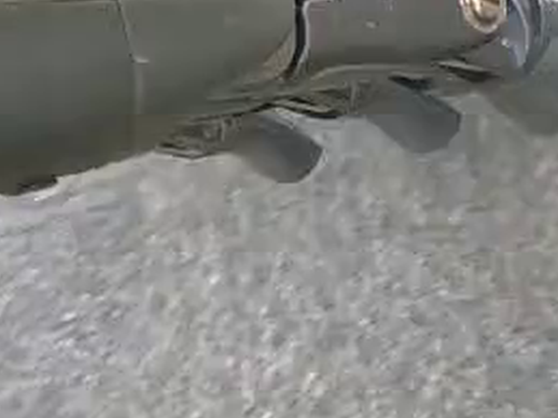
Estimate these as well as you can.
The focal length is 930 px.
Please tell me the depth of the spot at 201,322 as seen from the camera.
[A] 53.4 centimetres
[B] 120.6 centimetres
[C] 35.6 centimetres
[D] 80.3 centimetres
D
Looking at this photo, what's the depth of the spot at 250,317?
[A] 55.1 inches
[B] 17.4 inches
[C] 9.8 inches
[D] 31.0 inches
D
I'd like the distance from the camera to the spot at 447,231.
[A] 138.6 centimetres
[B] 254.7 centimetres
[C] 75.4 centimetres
C
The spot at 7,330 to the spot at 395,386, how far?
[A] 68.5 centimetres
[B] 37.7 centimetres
B
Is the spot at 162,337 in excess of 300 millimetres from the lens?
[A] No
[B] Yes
B
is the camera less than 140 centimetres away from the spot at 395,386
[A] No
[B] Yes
B
